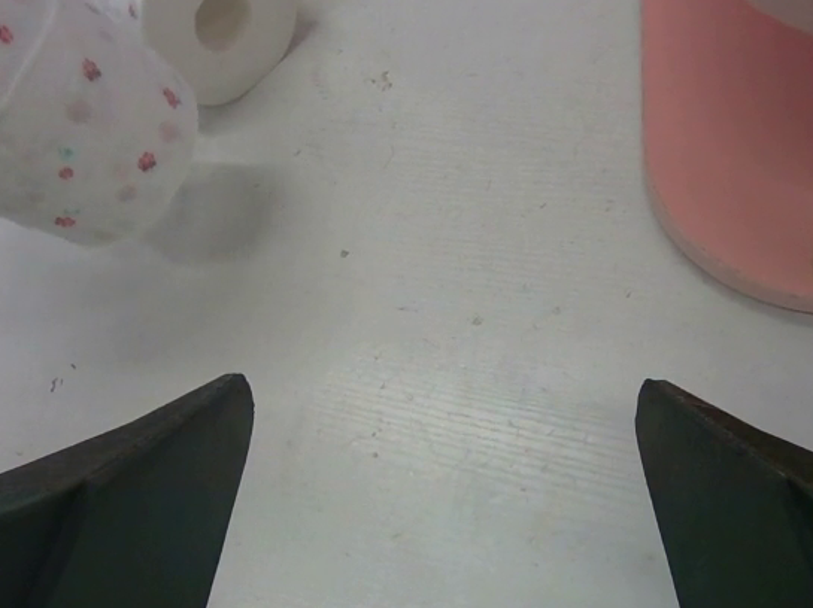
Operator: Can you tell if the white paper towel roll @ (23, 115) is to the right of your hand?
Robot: No.
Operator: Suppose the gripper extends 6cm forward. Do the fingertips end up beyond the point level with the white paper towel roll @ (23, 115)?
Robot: No.
